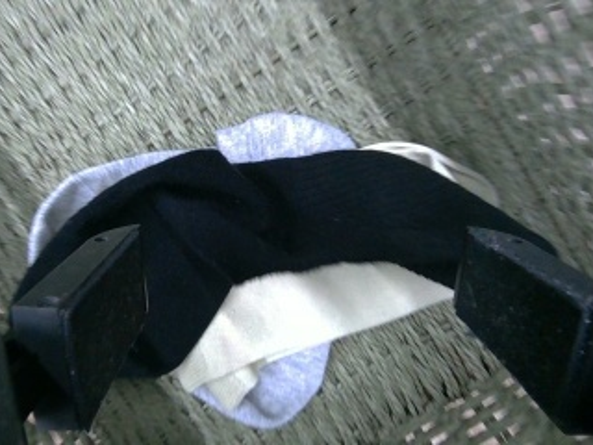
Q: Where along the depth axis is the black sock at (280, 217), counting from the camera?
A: 6.7 inches.
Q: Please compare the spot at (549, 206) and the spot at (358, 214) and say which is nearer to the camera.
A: The spot at (358, 214).
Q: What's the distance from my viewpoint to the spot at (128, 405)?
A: 7.9 inches.
